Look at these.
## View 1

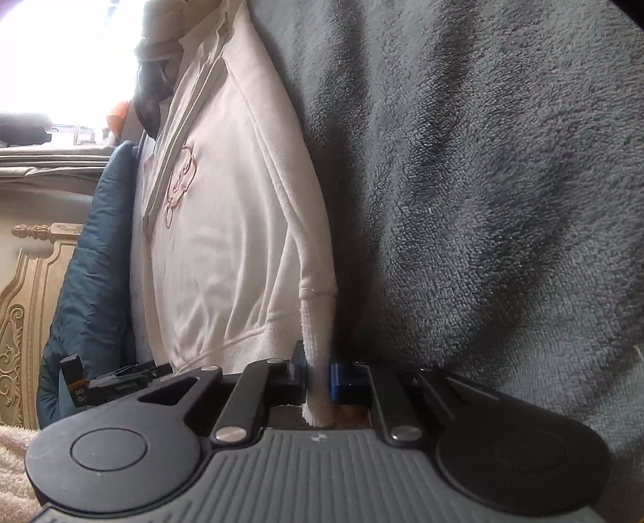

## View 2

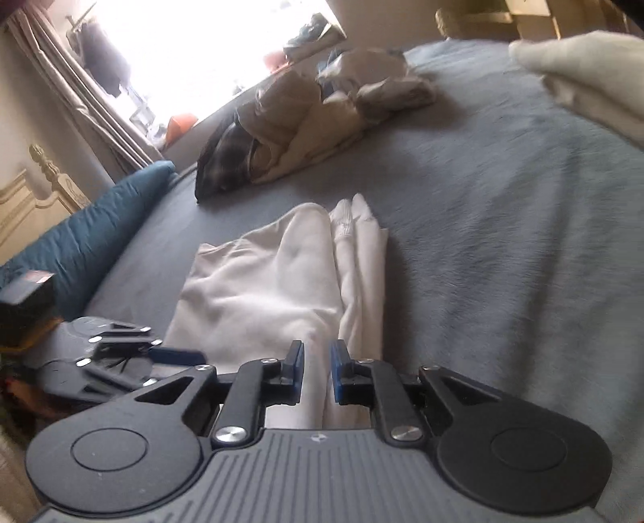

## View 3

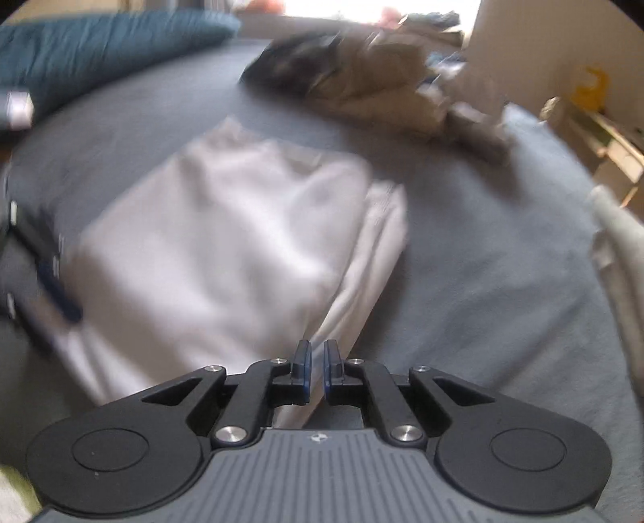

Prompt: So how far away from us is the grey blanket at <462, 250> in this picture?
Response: 27.5 cm.

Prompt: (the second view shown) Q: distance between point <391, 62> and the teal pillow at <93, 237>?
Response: 97.3 cm.

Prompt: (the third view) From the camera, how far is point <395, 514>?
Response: 3.6 cm.

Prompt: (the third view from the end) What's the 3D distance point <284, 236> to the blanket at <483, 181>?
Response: 11.9 cm.

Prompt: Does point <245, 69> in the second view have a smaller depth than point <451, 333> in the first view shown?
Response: No.

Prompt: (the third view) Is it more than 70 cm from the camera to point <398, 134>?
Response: No.

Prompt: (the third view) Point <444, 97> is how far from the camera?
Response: 43.2 cm.

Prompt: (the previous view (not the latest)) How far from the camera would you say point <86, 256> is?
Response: 72.9 cm.

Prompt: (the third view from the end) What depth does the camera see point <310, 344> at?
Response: 11.3 cm.

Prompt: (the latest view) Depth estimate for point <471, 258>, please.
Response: 26.8 cm.

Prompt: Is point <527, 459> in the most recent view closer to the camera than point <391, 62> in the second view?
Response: Yes.

